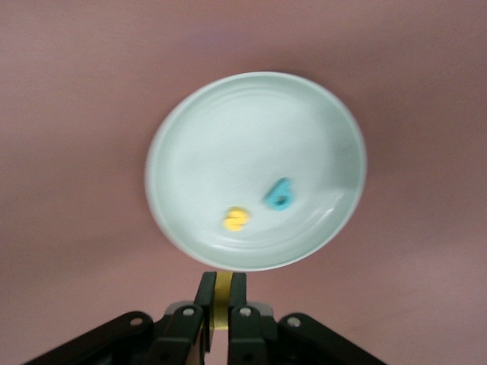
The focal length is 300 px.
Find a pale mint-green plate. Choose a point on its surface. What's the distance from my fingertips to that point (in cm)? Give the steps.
Where the fingertips would meet: pixel (225, 290), depth ≈ 16.4 cm
Pale mint-green plate: pixel (254, 131), depth ≈ 26.9 cm
Ahead = object depth − fingertip depth = 26.9 − 16.4 = 10.5 cm
Right of the fingertips ≈ 1.9 cm
Down from the fingertips ≈ -10.8 cm
Straight-line distance = √(ahead² + right² + down²) = √(10.5² + 1.9² + (-10.8)²) = 15.2 cm
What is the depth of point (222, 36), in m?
0.236
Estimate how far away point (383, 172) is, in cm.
30.6
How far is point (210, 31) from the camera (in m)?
0.233
